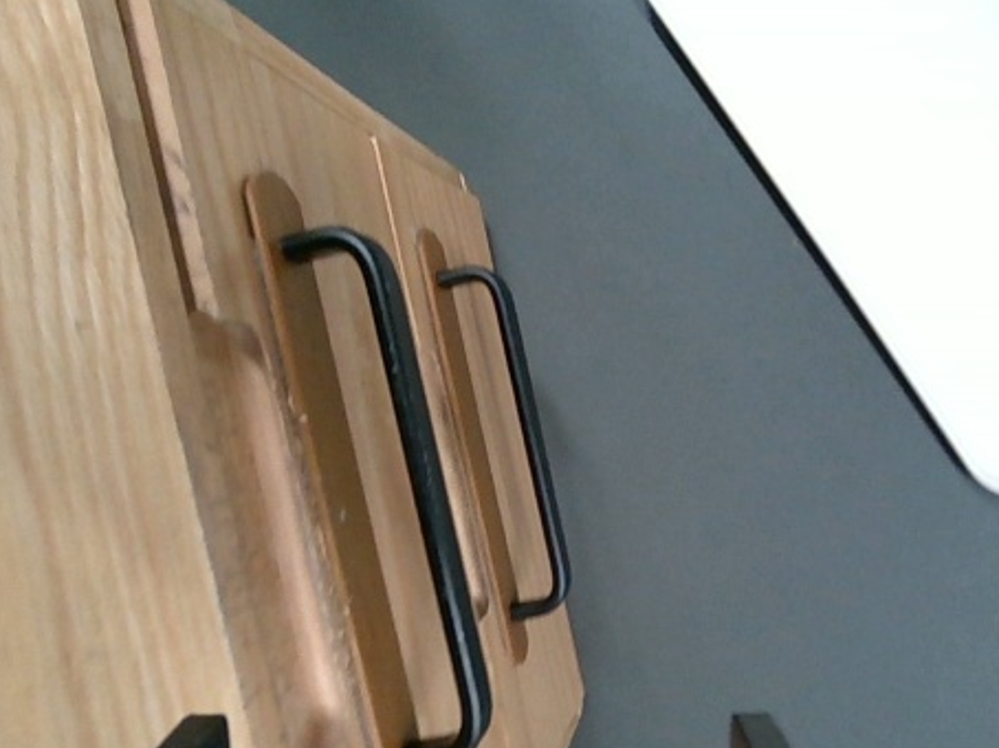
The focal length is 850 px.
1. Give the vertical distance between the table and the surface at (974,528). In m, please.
0.000 m.
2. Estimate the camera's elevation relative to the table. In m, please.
0.514 m.
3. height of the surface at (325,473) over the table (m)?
0.285 m.
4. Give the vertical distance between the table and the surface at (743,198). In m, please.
0.000 m.
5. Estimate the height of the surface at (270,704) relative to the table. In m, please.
0.328 m.
